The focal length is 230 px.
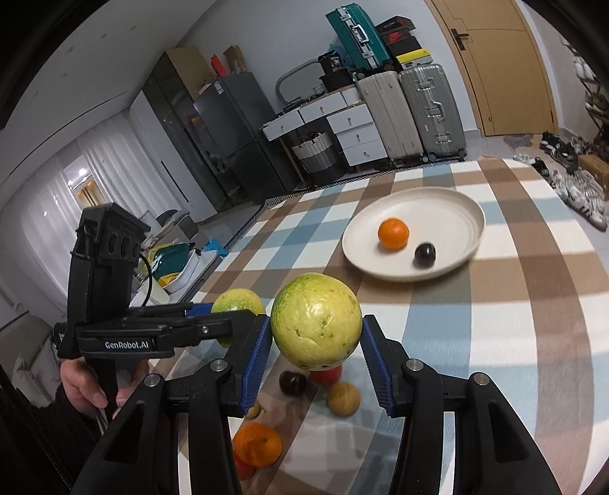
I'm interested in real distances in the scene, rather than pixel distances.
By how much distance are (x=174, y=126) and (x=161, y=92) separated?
52.6 centimetres

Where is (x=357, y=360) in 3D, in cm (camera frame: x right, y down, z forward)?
(3.9, 9.0, 20.2)

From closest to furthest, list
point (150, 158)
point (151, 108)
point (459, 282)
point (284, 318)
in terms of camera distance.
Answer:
point (284, 318) → point (459, 282) → point (151, 108) → point (150, 158)

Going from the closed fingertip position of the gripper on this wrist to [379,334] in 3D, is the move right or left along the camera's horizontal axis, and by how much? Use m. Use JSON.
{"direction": "right", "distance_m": 0.026}

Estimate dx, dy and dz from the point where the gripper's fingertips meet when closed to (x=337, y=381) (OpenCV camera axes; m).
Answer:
(0.017, 0.064, 0.052)

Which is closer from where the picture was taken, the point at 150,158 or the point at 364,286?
the point at 364,286

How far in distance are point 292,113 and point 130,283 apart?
191.1 centimetres

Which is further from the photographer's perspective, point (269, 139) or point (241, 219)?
point (241, 219)

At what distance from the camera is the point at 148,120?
6.906 feet

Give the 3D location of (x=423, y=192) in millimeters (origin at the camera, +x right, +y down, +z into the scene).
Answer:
(172, -114, 330)

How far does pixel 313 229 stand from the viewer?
1.454 feet

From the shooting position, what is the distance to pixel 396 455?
119 millimetres

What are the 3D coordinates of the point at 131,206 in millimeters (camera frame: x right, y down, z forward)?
(-2536, -792, 2408)

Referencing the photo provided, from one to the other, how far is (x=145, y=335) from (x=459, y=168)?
0.534m

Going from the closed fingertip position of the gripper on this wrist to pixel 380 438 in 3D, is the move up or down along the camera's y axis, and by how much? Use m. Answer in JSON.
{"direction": "down", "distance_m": 0.096}

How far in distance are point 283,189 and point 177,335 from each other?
2238mm

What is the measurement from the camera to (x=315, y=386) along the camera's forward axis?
0.199m

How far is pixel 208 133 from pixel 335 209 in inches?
90.79

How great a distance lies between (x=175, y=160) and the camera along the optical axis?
250.0cm

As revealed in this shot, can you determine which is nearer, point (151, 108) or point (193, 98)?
point (193, 98)

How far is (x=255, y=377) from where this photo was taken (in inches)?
3.04

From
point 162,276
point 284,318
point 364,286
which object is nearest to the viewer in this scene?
point 284,318

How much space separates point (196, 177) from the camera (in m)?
2.612

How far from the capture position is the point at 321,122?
1.900 meters

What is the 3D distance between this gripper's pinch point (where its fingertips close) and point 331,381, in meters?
0.081

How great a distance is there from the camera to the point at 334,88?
56.34 inches

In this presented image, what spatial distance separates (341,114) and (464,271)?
1.739 metres
